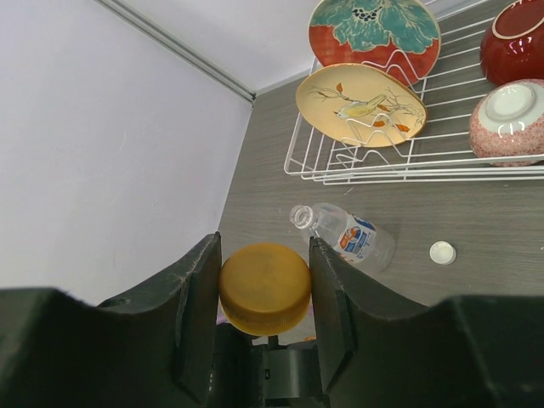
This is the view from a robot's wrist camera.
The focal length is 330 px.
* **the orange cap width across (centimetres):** 3.6
